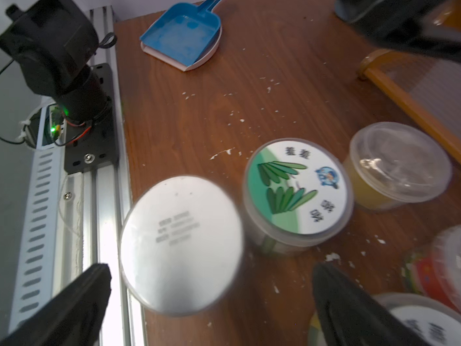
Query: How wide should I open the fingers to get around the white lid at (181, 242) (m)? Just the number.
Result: 0.08
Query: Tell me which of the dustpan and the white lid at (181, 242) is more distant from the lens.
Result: dustpan
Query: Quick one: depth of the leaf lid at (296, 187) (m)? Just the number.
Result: 0.18
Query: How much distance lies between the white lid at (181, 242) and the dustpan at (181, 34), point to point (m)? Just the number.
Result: 0.40
